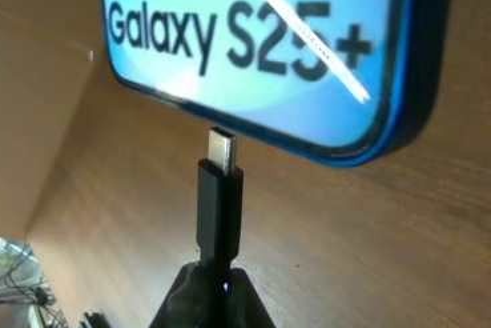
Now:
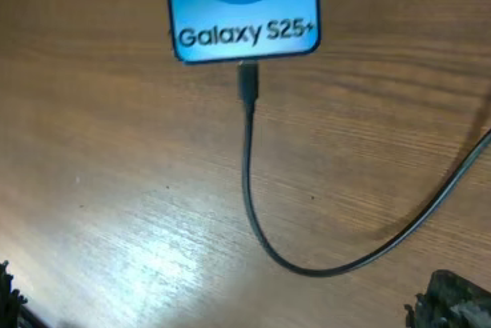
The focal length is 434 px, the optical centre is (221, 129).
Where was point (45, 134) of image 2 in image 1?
[180, 169]
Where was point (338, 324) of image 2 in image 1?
out of view
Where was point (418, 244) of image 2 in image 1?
out of view
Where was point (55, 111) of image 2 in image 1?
[196, 151]
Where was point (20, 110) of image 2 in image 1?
[161, 139]
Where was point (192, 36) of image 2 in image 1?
moved
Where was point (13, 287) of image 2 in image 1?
[102, 300]
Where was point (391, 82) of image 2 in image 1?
out of view
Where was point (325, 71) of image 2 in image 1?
out of view
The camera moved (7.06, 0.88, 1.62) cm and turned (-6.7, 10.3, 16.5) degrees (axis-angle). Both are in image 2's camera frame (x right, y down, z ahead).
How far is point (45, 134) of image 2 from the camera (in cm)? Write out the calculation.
Same point in image 1: (180, 169)
Lens distortion: small
Corrected for the turn = (180, 169) rotated by (6.7, -10.3, -16.5) degrees = (107, 141)
Shift in x = 107 - 45 = 62 px
Pixels from centre = 107 - 221 = -114 px
Depth = (focal length × move right - pixels from centre × move ahead) / shift = (434 × 7.06 - (-114) × 1.62) / 62 = (3064.04 - (-184.68)) / 62 = 3248.72 / 62 = 52.4 cm
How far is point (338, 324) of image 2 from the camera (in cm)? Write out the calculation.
Same point in image 1: out of view, so can't triangulate
Depth by eye ≈ 28.2 cm
